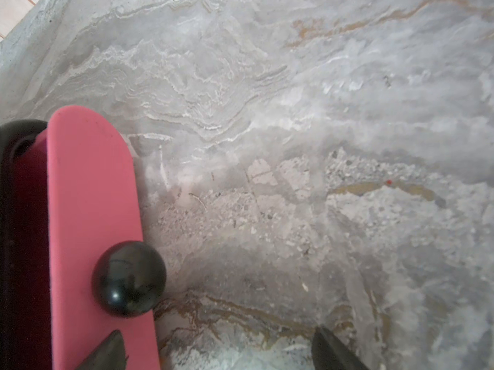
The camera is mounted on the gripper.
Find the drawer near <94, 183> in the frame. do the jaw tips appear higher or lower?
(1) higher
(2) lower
2
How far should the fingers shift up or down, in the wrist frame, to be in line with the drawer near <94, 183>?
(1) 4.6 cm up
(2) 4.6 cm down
1
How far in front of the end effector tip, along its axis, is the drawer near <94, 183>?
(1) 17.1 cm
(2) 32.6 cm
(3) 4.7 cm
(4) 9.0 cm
3
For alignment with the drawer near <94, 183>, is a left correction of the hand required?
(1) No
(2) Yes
2
